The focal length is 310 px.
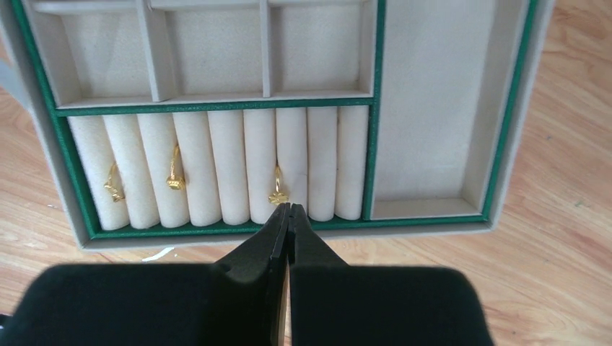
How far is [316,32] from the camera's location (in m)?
0.14

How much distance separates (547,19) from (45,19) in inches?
8.41

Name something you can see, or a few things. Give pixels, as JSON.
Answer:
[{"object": "cream ring rolls", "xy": [134, 173]}]

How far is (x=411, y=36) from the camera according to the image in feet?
0.48

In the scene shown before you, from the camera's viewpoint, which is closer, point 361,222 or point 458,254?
point 361,222

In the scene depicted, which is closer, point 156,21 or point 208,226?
point 156,21

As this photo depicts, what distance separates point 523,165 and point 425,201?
0.337 feet

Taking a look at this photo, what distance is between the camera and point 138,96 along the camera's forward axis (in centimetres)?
15.0

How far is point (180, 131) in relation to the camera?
0.484ft

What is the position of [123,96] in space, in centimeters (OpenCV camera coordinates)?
(-8.8, -3.6, 15.0)

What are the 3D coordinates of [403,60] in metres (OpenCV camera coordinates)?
(0.048, -0.053, 0.150)

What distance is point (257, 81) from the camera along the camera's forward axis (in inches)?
5.89

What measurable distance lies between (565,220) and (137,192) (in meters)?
0.31

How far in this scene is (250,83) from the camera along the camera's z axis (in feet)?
0.49

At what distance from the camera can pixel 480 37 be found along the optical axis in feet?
0.49

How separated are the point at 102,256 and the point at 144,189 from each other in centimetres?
12.2

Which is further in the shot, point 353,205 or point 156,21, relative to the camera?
point 353,205

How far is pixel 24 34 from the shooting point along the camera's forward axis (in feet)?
0.41
